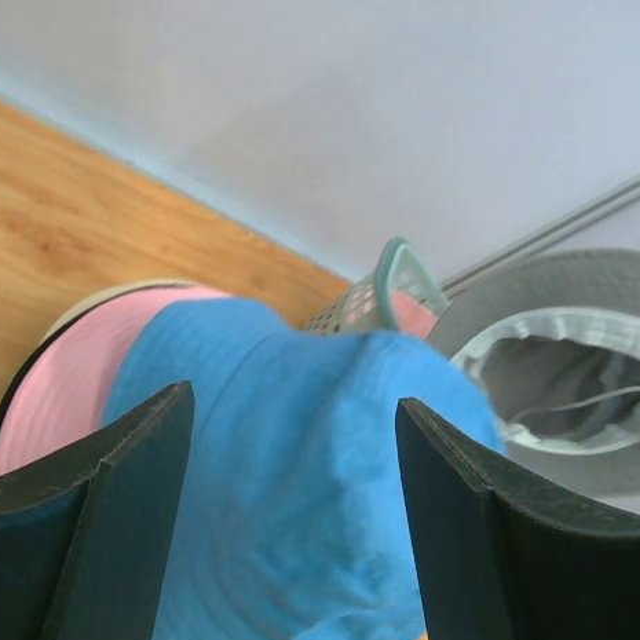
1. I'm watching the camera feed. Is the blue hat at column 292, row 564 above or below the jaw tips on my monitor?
below
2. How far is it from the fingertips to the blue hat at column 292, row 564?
91 millimetres
